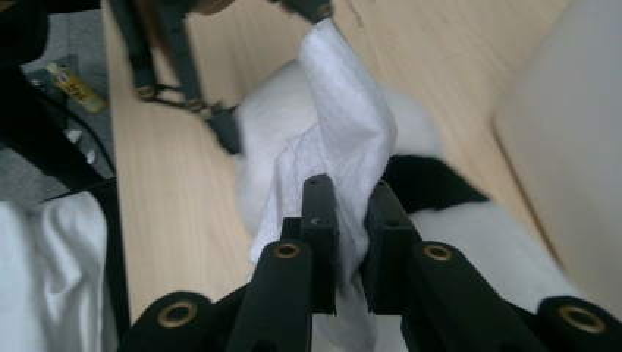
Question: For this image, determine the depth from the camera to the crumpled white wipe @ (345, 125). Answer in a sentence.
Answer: In camera coordinates, the crumpled white wipe @ (345, 125) has a depth of 3.6 in.

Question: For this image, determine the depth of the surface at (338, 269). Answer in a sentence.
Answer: In camera coordinates, the surface at (338, 269) has a depth of 3.4 in.

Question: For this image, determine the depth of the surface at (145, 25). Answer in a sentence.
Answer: In camera coordinates, the surface at (145, 25) has a depth of 5.8 in.

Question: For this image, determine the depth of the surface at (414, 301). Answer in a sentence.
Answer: In camera coordinates, the surface at (414, 301) has a depth of 2.8 in.

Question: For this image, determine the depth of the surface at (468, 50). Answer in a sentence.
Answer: In camera coordinates, the surface at (468, 50) has a depth of 12.0 in.

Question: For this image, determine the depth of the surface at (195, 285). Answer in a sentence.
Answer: In camera coordinates, the surface at (195, 285) has a depth of 9.2 in.

